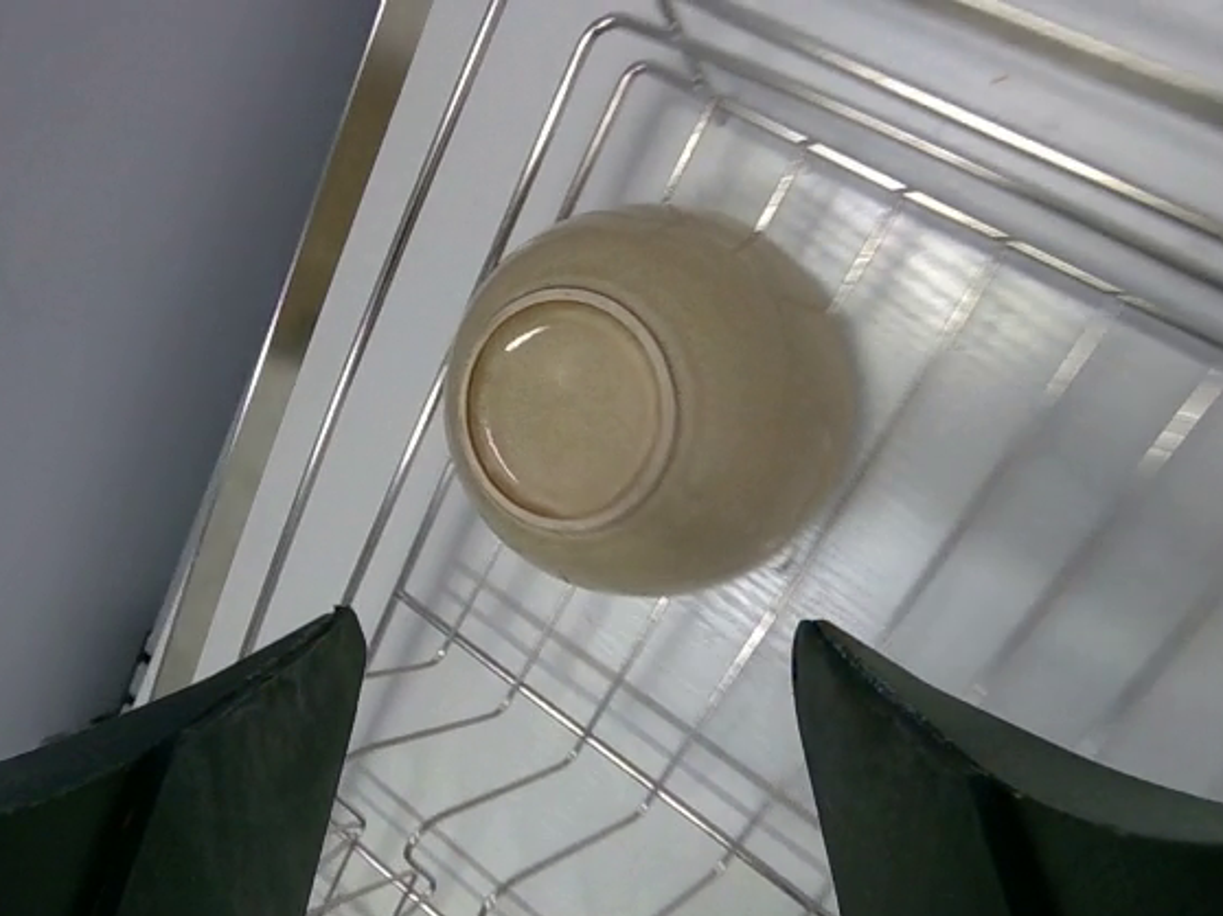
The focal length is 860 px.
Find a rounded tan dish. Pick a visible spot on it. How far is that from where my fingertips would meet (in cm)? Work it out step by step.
Where the fingertips would meet: pixel (574, 633), depth ≈ 14.9 cm
Rounded tan dish: pixel (652, 393), depth ≈ 19.7 cm
Ahead = object depth - fingertip depth = 19.7 - 14.9 = 4.8 cm
Right of the fingertips ≈ 1.6 cm
Down from the fingertips ≈ -4.9 cm
Distance = sqrt(ahead^2 + right^2 + down^2) = sqrt(4.8^2 + 1.6^2 + (-4.9)^2) = 7.0 cm
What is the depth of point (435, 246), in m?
0.315
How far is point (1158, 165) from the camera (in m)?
0.222
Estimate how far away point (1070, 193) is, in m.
0.231
